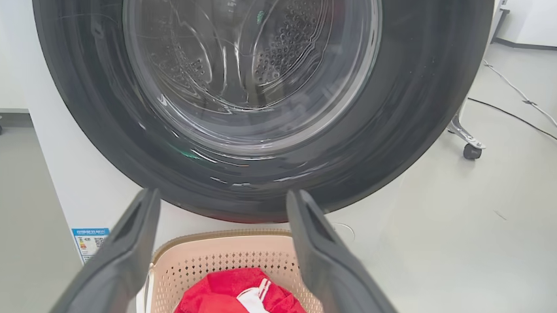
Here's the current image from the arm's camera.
depth at the point at (495, 76): 217.7 cm.
the point at (270, 144) distance from viewpoint: 46.9 cm.
3D dist the point at (529, 127) to the point at (495, 76): 84.3 cm.
